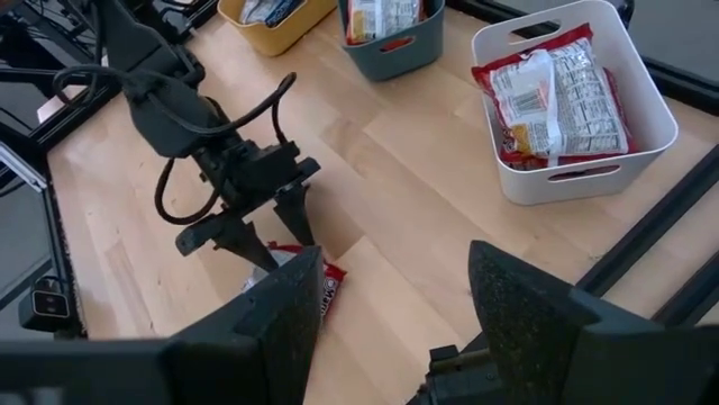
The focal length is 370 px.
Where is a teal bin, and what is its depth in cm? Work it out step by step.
Location: (383, 63)
Edges: (359, 69), (442, 24)
Apparent size = sqrt((442 - 359)**2 + (69 - 24)**2) = 94 px
Physical size ~ 12.2 cm
Distance from the camera = focal length * physical size / apparent size = 370 * 12.2 / 94 = 48.0 cm
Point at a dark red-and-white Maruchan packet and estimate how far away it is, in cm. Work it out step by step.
Location: (547, 84)
Edges: (501, 124), (615, 86)
Apparent size = sqrt((615 - 501)**2 + (124 - 86)**2) = 120 px
Physical size ~ 11.1 cm
Distance from the camera = focal length * physical size / apparent size = 370 * 11.1 / 120 = 34.2 cm
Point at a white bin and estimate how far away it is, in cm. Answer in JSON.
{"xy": [530, 189], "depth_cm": 34.9}
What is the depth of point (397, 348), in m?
0.362
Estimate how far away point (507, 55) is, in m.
0.425
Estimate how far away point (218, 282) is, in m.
0.470
